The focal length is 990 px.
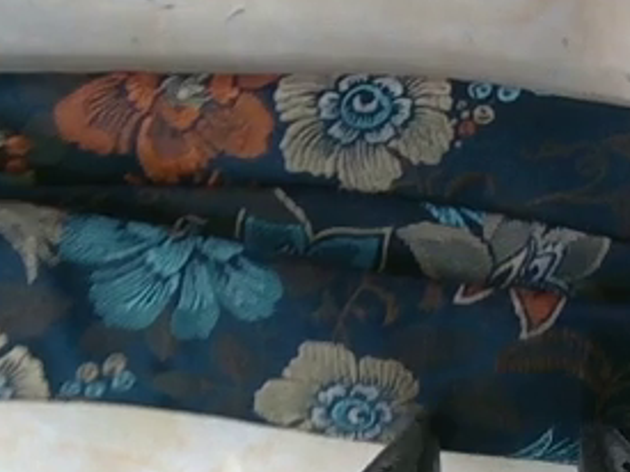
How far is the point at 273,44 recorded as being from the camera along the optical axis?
5.52 inches

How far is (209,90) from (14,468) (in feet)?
0.25

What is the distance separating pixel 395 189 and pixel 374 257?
0.034ft

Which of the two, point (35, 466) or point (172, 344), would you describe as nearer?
point (172, 344)

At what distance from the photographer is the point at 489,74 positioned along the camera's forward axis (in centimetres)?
13.4

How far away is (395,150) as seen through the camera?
0.14 meters

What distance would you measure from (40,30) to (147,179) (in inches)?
0.95

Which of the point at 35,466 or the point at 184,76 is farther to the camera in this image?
the point at 35,466

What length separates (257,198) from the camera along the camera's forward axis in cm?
14.4

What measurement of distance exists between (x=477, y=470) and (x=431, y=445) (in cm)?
2.9

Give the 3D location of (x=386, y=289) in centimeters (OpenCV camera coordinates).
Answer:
(1.0, 0.8, 13.9)

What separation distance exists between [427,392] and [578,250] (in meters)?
0.03

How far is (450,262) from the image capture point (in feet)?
0.46

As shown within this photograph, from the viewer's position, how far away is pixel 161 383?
150 mm

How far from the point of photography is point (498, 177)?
13.6 cm

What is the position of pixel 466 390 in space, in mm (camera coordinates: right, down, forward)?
(22, 22, 140)

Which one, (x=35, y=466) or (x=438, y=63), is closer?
(x=438, y=63)

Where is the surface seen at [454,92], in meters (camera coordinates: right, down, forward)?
(0.019, -0.019, 0.134)

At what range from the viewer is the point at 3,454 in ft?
0.58

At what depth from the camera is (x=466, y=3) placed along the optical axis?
0.432ft

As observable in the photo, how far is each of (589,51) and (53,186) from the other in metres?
0.08
